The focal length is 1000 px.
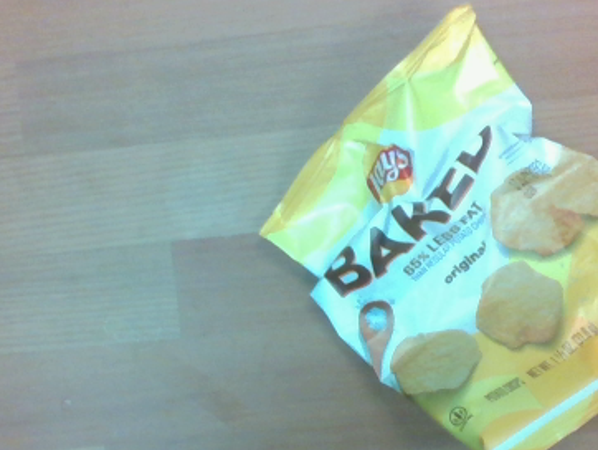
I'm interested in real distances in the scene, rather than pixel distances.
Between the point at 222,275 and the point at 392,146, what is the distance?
0.091 metres

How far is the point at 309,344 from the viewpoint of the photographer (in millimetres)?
426

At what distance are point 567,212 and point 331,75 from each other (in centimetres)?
11.4

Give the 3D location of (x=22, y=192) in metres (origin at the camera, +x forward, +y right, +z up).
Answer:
(0.431, -0.120, 0.014)

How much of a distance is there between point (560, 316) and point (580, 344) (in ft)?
0.047

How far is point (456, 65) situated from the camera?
409 millimetres

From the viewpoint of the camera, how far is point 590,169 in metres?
0.410

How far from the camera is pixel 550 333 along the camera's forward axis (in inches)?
15.70

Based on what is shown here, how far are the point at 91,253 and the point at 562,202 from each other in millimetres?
197

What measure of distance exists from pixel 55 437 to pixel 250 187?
136 millimetres

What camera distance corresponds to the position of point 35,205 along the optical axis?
1.412 feet

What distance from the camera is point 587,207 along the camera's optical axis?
16.04 inches

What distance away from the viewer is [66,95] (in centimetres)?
43.4

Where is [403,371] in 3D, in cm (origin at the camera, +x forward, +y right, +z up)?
(40.8, 4.3, -6.0)

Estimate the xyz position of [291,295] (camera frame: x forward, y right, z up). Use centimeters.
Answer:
(42.8, -0.3, -3.0)

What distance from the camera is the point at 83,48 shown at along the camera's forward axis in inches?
17.14

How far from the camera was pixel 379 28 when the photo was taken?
0.437 metres

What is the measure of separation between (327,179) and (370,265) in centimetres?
4.1
